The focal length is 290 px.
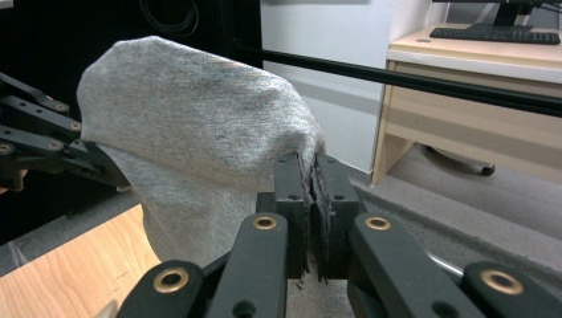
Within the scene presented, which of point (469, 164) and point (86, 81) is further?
point (469, 164)

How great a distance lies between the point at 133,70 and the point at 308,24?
1.404 meters

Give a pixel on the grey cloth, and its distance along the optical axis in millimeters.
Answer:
[199,119], 143 millimeters

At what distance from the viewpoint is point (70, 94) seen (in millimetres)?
1161

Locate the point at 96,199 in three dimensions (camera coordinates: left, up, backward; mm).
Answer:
(964, -213, -1497)

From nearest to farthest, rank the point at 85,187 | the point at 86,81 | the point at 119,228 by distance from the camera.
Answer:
the point at 86,81, the point at 119,228, the point at 85,187

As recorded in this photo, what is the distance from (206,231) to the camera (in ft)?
0.576

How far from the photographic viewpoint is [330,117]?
1548mm

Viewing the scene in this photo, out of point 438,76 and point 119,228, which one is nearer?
point 119,228

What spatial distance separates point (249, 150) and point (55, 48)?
132.2 centimetres

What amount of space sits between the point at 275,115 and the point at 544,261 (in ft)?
4.869

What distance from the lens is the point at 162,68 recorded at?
14.0cm

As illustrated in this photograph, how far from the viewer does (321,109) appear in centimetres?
156.7

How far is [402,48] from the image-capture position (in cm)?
115.9

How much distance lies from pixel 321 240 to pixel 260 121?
0.203 ft

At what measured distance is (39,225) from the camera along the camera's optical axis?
1.341 meters

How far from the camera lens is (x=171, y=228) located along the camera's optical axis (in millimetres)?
184

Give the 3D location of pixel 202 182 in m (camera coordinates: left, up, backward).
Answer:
(0.046, -0.014, -0.169)
